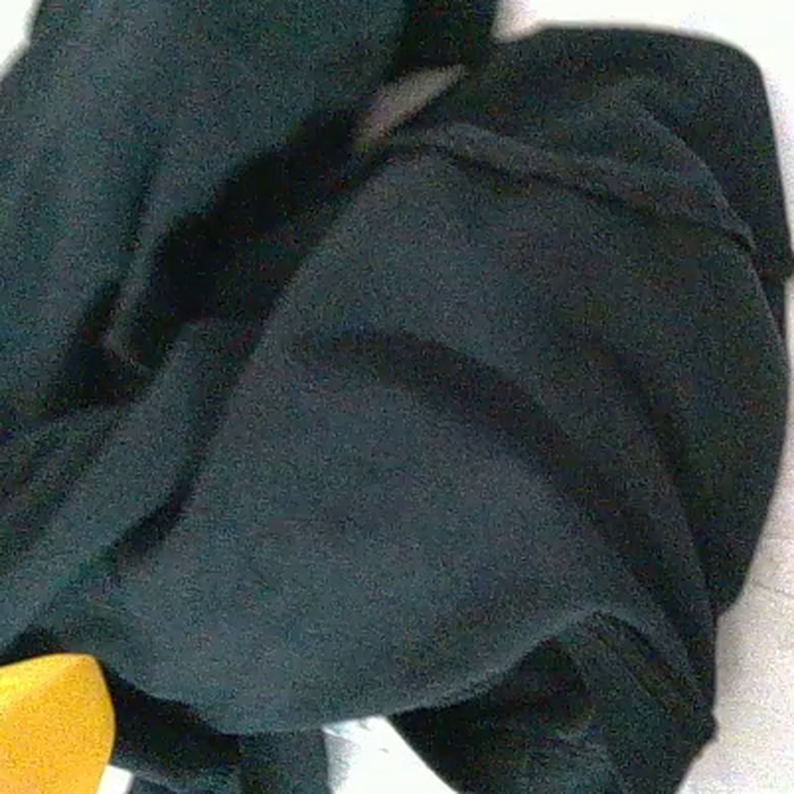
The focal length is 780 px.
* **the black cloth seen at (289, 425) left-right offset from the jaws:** left 4.2 centimeters
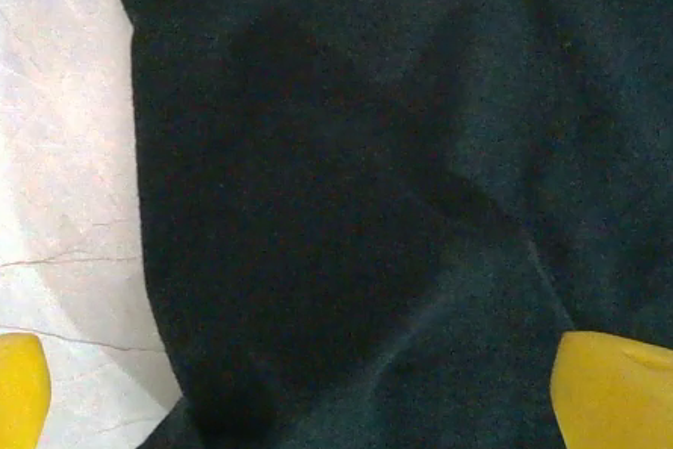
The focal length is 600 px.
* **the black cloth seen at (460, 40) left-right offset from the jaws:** right 4.8 centimeters
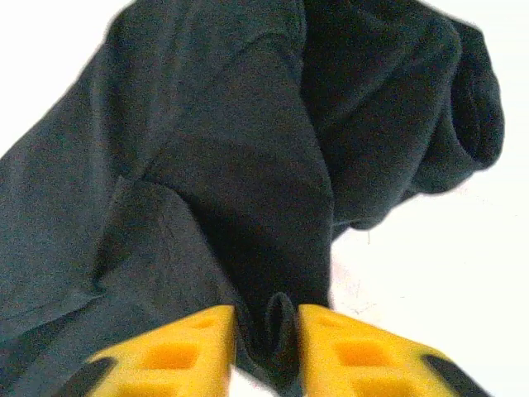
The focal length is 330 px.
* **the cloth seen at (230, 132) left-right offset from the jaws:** left 1.6 centimeters
